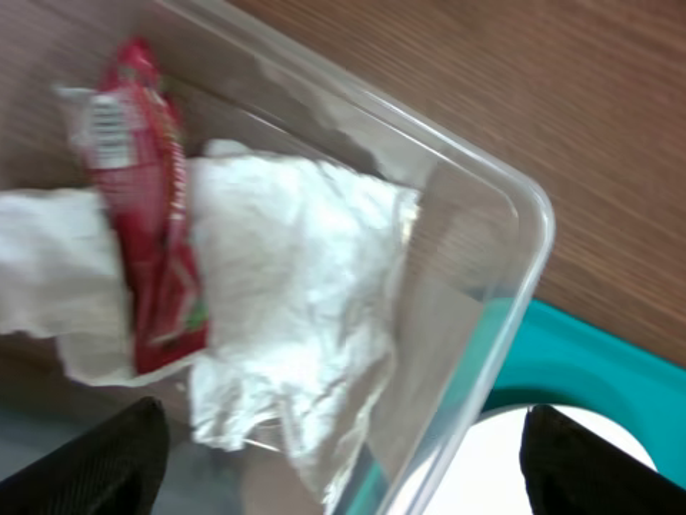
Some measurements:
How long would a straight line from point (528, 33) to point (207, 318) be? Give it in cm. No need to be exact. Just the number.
22

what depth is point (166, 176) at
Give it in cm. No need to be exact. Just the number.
20

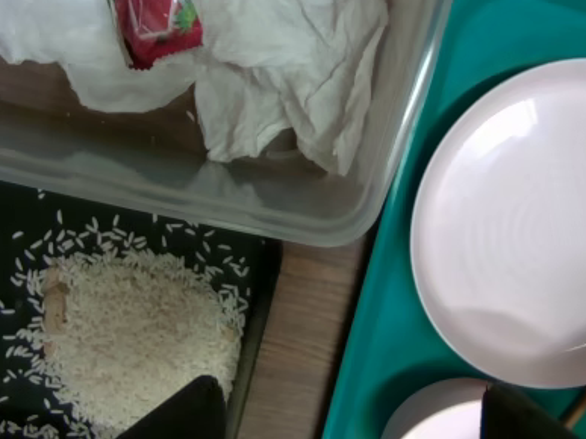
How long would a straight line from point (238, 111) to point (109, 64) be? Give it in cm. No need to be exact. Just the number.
6

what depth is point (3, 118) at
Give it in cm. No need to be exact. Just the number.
26

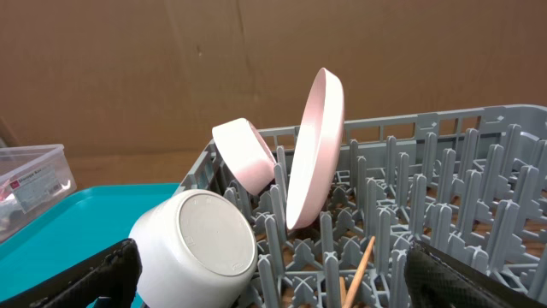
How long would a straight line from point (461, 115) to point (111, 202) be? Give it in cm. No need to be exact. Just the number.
61

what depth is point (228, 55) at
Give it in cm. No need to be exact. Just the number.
57

